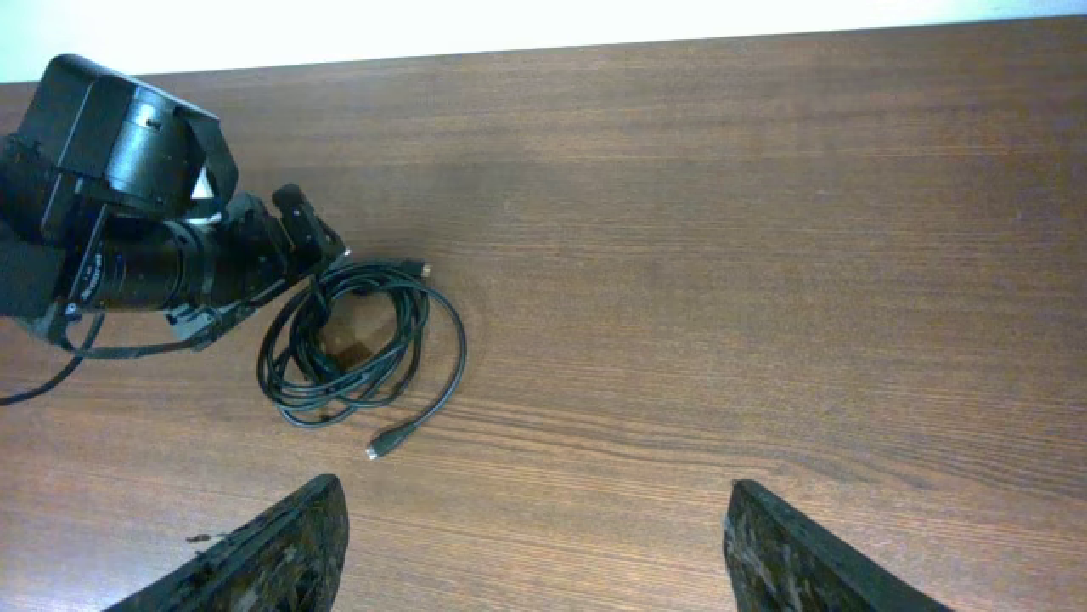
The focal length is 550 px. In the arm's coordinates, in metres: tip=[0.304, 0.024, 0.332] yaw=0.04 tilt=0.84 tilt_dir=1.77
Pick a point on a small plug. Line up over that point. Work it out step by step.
Small plug: at (391, 439)
Spot straight below the gripper: (622, 530)
Gap right in the picture ≈ -0.187 m
Gap up in the picture ≈ 0.070 m
Picture right, in the arm's axes = (cos(yaw), sin(yaw)) = (cos(0.04), sin(0.04)) = (0.999, 0.040)
Picture up, in the arm's axes = (-sin(yaw), cos(yaw)) = (-0.040, 0.999)
Move = gap right × picture right + gap up × picture up = -0.187 × (0.999, 0.040) + 0.070 × (-0.040, 0.999) = (-0.190, 0.062) m
Goal = tip + move = (0.304, 0.024) + (-0.190, 0.062) = (0.114, 0.086) m
Distance to move = √((-0.190)² + 0.062²) = 0.200 m
Lined up to begin with (within 0.02 m)? 0.200 ≥ 0.02, so no
